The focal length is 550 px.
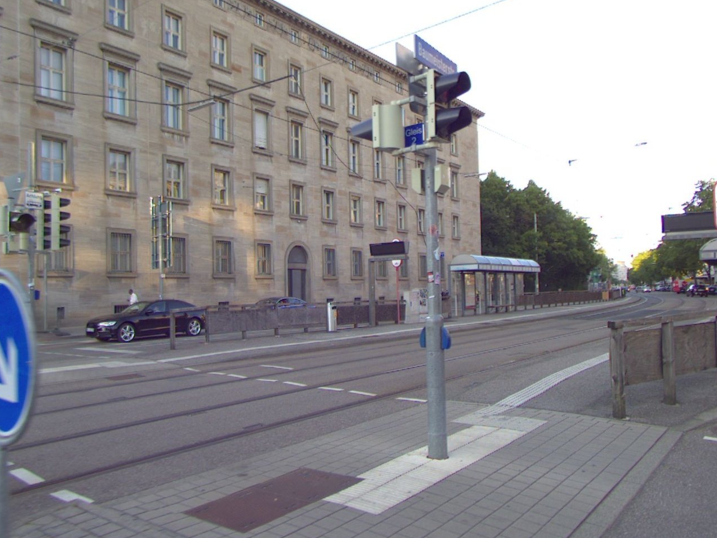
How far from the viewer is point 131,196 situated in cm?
2870

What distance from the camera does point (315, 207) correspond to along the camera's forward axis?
40.6m

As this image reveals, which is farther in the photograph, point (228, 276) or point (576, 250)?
point (576, 250)

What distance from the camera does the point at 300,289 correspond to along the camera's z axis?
40.2 metres

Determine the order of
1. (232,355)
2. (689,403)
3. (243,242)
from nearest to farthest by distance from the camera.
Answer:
(689,403)
(232,355)
(243,242)

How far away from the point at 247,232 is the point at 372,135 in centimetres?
3120

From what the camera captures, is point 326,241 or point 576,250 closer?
point 326,241

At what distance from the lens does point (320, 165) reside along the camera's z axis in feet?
135

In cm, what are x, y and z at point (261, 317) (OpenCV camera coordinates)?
(-316, 150, 1768)

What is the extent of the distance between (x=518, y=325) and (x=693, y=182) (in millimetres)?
63016

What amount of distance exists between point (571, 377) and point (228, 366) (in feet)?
20.9

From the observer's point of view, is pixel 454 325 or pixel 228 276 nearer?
pixel 454 325

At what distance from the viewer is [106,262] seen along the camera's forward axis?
2749 centimetres

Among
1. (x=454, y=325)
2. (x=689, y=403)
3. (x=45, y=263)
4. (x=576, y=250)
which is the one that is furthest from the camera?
(x=576, y=250)

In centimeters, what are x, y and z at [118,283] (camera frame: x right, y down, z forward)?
(-1249, 74, 2794)

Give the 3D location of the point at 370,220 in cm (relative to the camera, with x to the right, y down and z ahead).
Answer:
(93, -390, 4591)

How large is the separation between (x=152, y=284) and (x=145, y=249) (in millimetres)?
1901

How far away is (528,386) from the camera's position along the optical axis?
824cm

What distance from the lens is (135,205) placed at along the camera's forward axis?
28921 millimetres

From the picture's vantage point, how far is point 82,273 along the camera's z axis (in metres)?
26.5

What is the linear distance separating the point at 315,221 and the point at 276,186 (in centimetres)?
450

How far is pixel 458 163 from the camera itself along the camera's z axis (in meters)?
58.6

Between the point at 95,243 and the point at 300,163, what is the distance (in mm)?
16402
